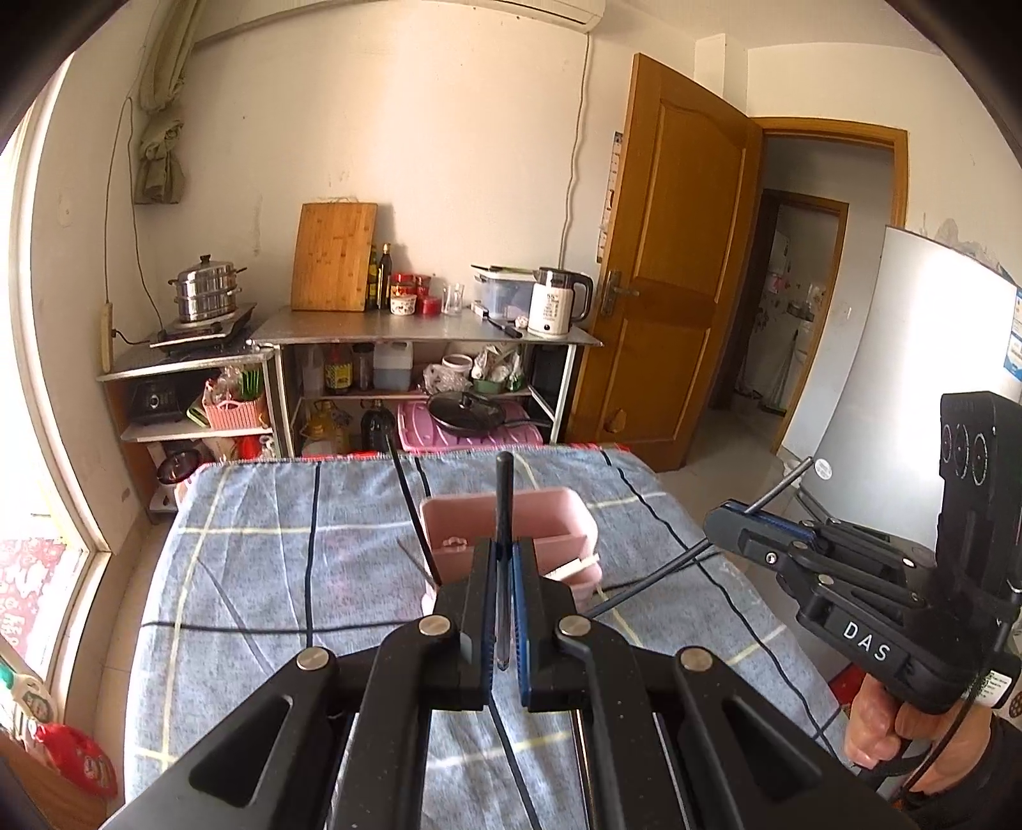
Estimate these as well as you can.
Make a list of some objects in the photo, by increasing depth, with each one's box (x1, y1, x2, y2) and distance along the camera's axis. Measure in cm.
pink plastic basket: [420, 488, 602, 614]; 38.7 cm
pink plastic basket: [204, 395, 268, 430]; 105.7 cm
white electric kettle: [528, 267, 594, 338]; 124.4 cm
wooden cutting board: [291, 202, 378, 311]; 126.6 cm
wooden door: [568, 55, 763, 471]; 127.3 cm
dark glass bottle: [377, 243, 392, 310]; 137.7 cm
dark glass bottle: [364, 245, 379, 311]; 142.3 cm
clear plastic storage box: [476, 271, 537, 321]; 142.8 cm
black frying pan: [427, 391, 539, 437]; 144.4 cm
pink tray: [397, 401, 543, 452]; 146.3 cm

